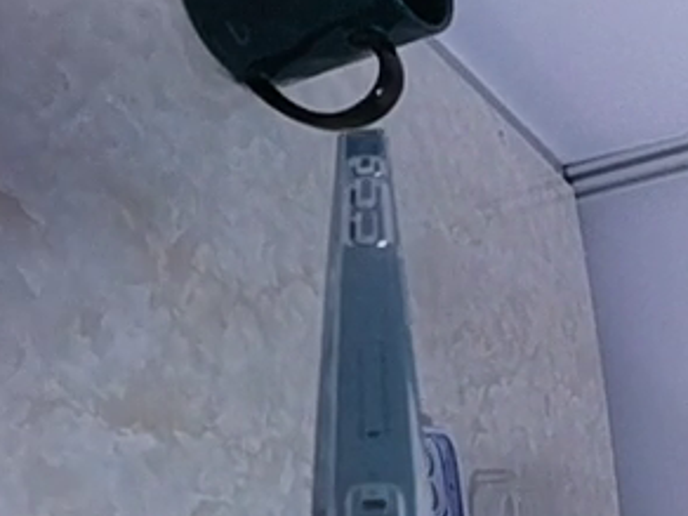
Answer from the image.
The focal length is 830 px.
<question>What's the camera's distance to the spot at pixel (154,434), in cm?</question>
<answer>26.1 cm</answer>
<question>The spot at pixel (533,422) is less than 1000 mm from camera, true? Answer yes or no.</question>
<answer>yes</answer>
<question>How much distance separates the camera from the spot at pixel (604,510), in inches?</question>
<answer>26.4 in</answer>
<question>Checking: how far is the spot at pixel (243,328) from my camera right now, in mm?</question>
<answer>315 mm</answer>
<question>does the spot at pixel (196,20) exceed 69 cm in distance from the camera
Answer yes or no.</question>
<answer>no</answer>
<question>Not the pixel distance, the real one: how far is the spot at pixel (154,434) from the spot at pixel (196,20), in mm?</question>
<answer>172 mm</answer>
